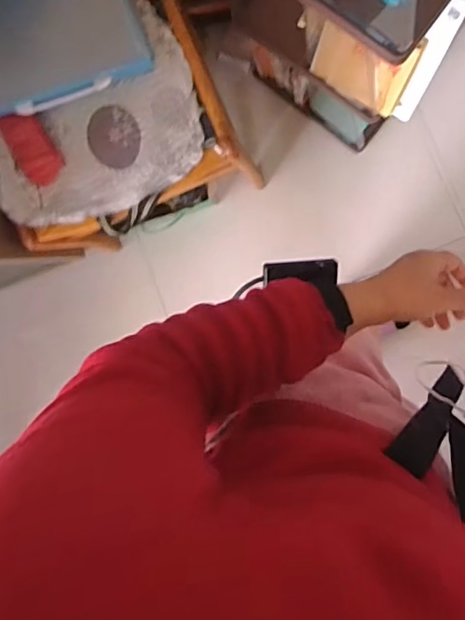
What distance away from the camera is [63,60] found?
0.97m

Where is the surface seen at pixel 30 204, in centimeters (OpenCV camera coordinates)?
(-36.5, -20.1, 99.2)

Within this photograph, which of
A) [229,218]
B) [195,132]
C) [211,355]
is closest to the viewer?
[211,355]

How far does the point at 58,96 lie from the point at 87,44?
0.394 ft

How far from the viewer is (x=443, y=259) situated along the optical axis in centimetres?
48.7

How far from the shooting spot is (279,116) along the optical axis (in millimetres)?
1358

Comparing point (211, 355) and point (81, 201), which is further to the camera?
point (81, 201)

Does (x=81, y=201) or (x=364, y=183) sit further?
(x=364, y=183)

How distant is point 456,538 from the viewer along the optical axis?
0.29 metres

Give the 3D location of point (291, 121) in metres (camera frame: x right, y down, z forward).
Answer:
(0.157, -0.510, 1.350)

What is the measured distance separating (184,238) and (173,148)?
0.48 m

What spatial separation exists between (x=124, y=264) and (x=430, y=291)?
1096mm

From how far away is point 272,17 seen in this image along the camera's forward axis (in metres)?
0.92

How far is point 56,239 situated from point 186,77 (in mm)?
385

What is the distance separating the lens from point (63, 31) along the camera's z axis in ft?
3.12

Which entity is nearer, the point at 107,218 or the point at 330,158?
the point at 107,218

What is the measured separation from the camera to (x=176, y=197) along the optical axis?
1.29 metres

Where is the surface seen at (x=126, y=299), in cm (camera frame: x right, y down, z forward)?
(-28.3, -4.5, 151.3)

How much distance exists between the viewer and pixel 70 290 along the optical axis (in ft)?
4.95

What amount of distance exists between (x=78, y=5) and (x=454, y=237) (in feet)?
3.37

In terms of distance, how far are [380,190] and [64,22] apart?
0.86 m

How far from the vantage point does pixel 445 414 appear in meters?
0.51

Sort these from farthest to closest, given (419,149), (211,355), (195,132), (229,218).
(229,218) → (419,149) → (195,132) → (211,355)
